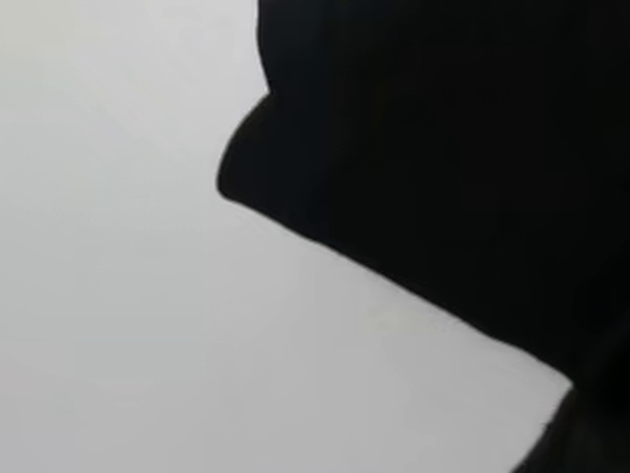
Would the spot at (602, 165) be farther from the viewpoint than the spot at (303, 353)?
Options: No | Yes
No
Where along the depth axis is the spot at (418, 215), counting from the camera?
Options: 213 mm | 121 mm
213 mm
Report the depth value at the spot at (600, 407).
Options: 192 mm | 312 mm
192 mm
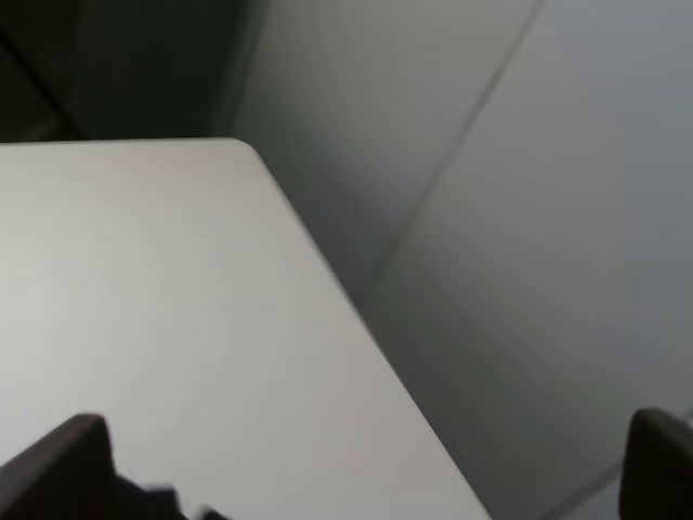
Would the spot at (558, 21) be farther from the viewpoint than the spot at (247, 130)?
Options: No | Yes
No
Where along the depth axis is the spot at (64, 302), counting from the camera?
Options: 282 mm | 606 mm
606 mm
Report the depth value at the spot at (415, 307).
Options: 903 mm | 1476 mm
903 mm
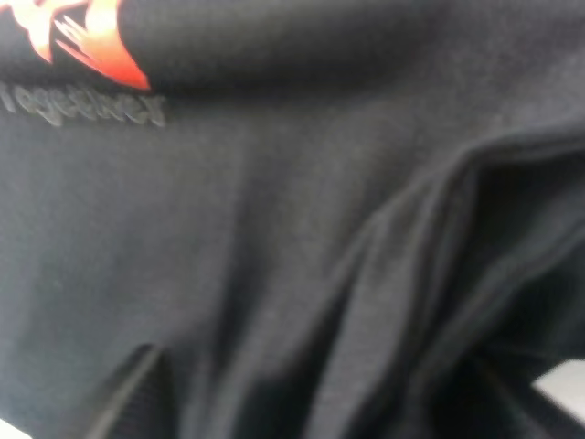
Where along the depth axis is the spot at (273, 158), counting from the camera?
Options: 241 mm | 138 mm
138 mm
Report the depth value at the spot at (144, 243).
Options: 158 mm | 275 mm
158 mm
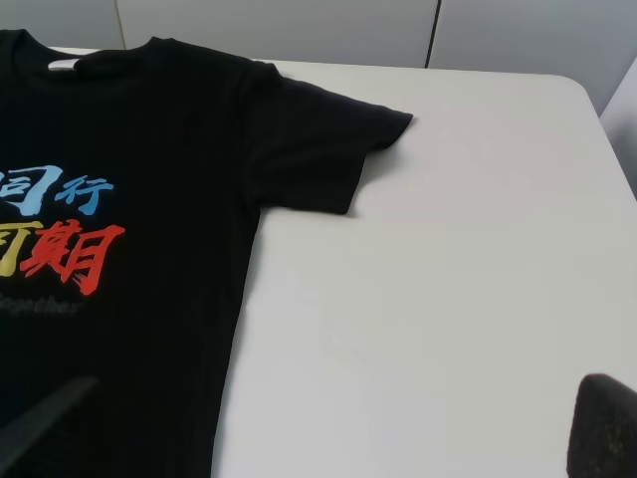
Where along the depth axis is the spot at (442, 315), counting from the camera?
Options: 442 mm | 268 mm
442 mm
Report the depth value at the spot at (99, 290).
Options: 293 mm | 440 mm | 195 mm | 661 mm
440 mm
